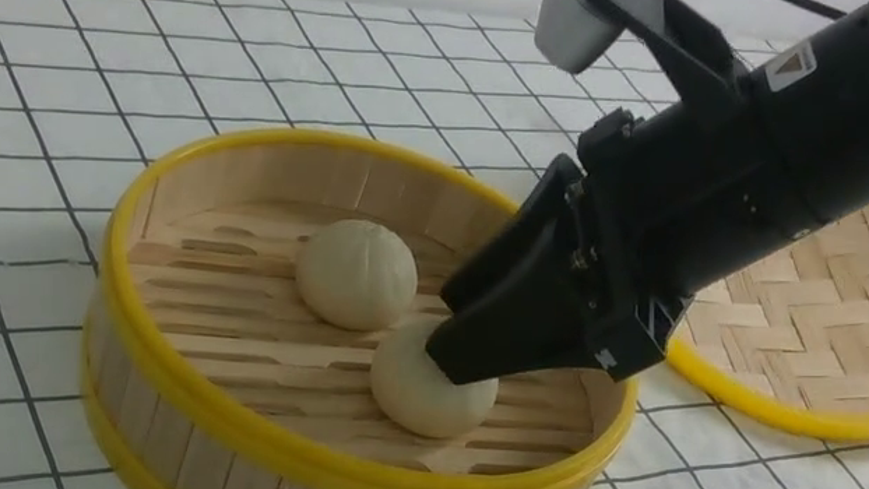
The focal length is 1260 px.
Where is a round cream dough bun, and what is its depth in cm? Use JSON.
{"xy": [354, 261], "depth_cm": 52.1}
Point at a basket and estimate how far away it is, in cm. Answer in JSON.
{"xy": [844, 338], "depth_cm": 68.7}
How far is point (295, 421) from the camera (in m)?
0.482
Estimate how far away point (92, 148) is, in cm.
60.4
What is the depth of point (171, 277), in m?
0.511
